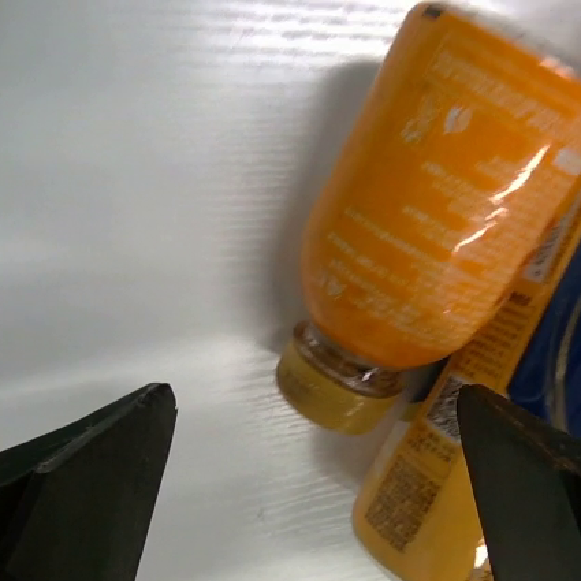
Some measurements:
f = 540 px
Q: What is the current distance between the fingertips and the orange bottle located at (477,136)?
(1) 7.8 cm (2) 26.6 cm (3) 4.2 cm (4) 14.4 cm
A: 1
